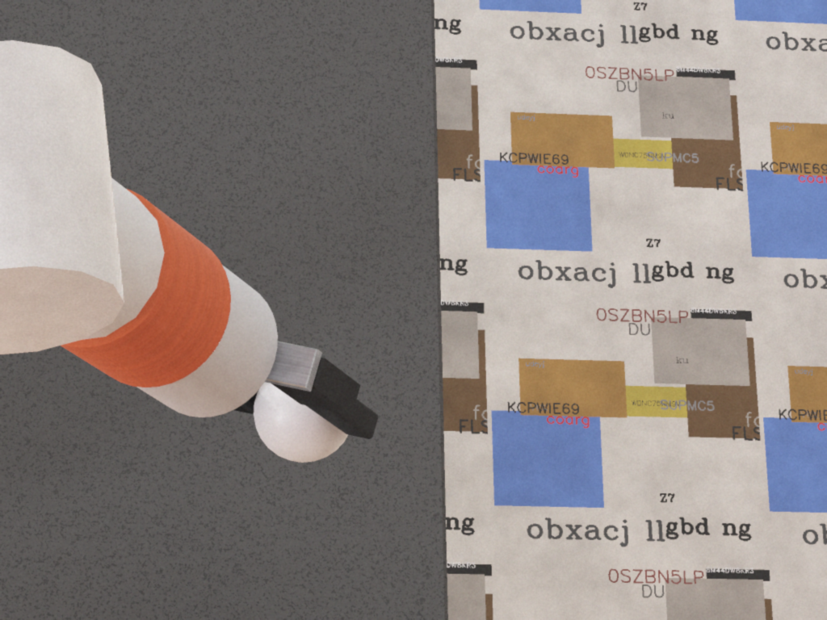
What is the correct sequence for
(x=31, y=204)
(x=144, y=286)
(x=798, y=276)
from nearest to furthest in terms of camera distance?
(x=31, y=204), (x=144, y=286), (x=798, y=276)

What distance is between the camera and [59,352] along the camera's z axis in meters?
1.37

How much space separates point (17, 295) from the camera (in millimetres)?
908

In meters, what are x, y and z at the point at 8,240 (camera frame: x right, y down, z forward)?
(-0.130, -0.022, 0.890)

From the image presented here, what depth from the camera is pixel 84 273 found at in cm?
89.8

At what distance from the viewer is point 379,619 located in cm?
133.6

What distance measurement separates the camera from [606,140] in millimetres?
2240

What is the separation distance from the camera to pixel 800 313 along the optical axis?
220.1cm

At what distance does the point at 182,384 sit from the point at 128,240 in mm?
101

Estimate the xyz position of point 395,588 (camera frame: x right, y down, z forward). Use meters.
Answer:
(-0.009, 0.135, 1.343)

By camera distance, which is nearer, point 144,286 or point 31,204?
point 31,204

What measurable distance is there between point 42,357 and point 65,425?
0.04 meters

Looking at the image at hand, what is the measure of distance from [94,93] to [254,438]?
1.476 feet

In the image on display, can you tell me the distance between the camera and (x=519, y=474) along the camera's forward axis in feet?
6.96

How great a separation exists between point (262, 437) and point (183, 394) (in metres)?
0.13

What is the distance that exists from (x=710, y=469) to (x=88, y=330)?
124.9 centimetres

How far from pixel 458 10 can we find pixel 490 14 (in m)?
0.03

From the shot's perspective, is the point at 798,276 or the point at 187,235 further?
the point at 798,276

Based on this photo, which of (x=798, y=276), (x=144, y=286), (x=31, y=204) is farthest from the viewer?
(x=798, y=276)

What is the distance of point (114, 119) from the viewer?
4.665 feet

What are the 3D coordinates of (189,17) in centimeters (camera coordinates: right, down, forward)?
(-11.7, -15.3, 144.9)

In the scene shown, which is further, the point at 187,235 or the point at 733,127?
the point at 733,127

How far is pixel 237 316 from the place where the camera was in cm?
105.2
